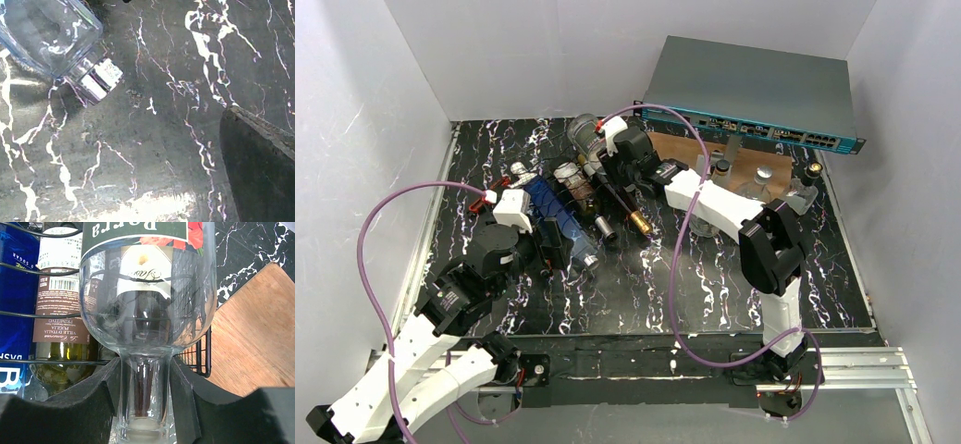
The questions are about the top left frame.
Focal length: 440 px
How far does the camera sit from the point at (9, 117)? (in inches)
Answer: 14.0 in
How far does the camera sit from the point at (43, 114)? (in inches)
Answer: 14.5 in
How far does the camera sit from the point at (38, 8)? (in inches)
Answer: 11.5 in
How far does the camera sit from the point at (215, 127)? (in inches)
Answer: 17.0 in
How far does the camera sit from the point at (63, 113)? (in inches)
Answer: 14.8 in
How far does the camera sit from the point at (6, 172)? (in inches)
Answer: 13.8 in
